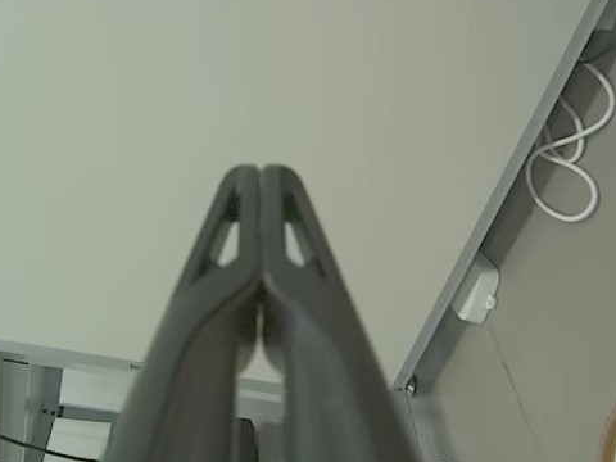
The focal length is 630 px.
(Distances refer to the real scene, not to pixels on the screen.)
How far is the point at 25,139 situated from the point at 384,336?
2.002 feet

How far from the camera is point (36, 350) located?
0.974 m

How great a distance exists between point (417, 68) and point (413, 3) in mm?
82

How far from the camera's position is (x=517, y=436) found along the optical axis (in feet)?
2.893

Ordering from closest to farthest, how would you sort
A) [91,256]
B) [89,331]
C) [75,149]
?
1. [75,149]
2. [91,256]
3. [89,331]

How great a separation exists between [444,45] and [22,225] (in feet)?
1.966

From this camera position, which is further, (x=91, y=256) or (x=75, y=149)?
(x=91, y=256)

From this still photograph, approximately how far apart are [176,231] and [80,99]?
22.7 cm

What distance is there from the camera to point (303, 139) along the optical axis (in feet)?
2.599

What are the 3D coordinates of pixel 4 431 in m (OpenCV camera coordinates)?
(-0.567, 0.374, 1.175)

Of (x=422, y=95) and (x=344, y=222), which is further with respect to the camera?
(x=344, y=222)

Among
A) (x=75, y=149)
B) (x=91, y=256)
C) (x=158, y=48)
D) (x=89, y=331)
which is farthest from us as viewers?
(x=89, y=331)

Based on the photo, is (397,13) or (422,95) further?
(422,95)

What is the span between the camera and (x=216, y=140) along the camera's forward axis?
78.2 centimetres

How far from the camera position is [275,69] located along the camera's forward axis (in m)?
0.730

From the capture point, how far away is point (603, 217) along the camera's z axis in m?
0.777

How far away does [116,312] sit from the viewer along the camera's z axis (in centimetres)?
94.6

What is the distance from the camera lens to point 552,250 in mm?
865

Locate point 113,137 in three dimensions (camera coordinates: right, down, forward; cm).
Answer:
(-24.5, -11.6, 76.5)

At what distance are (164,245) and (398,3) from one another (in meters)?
0.451

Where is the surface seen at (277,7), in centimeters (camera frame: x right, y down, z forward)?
(-3.4, -25.4, 68.4)

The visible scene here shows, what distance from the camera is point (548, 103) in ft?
2.613

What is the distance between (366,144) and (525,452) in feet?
1.473
